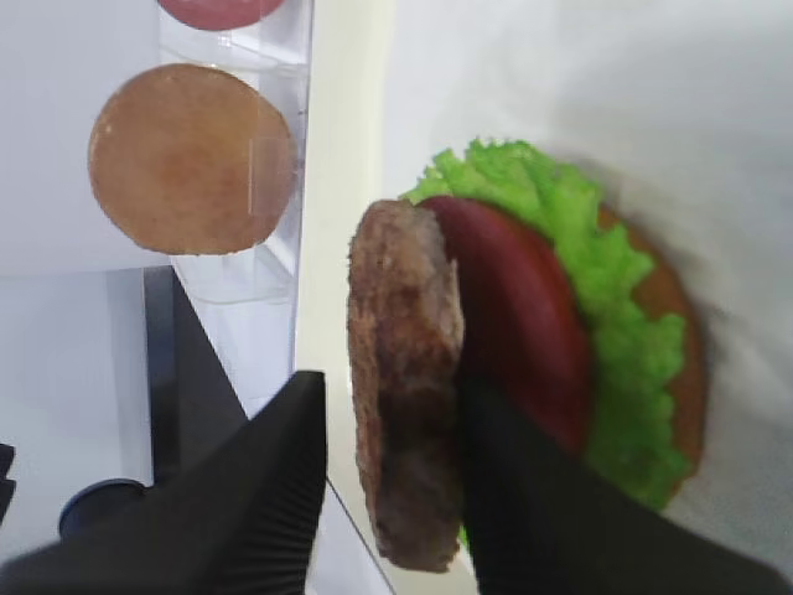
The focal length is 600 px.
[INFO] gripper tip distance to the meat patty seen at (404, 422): 0.8 centimeters.
